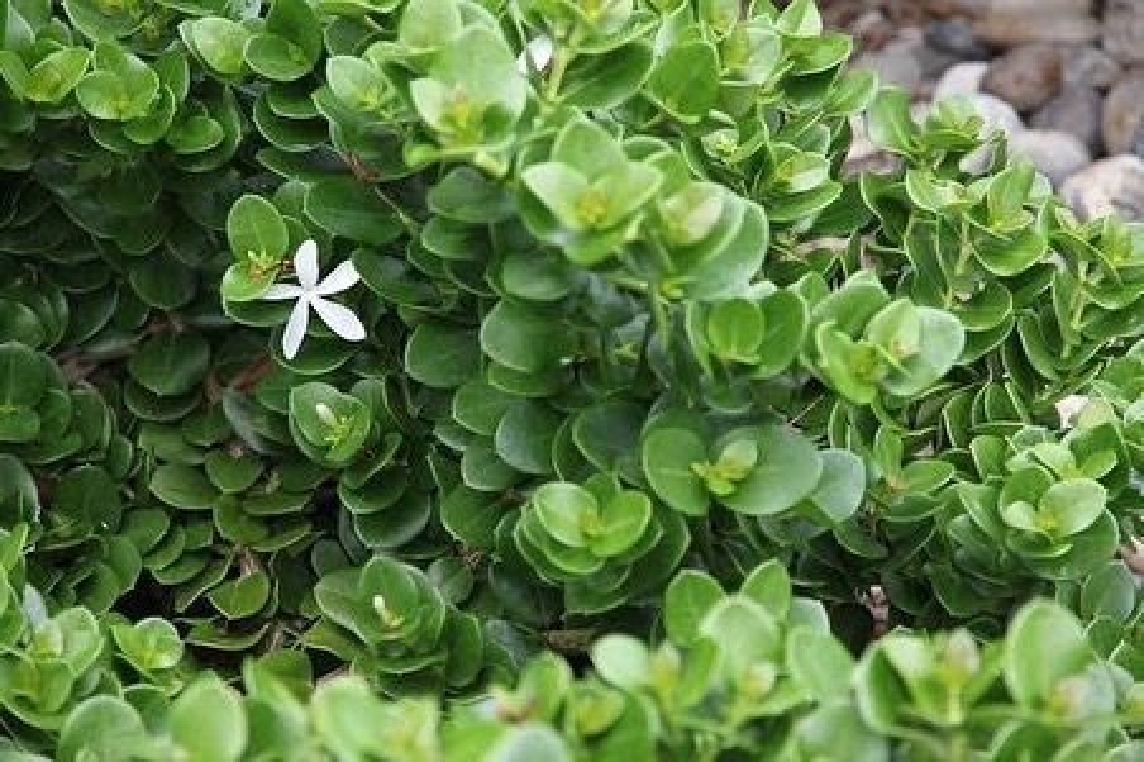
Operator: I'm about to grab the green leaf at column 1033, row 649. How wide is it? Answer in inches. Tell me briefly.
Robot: Looks like 1.2 in.
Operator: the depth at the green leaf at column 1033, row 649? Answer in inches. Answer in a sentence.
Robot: Its depth is about 33.8 in.
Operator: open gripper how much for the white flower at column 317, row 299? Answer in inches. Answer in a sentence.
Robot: I'd estimate 1.7 in.
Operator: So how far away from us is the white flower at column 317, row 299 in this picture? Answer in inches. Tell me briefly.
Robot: Maybe 43.2 in.
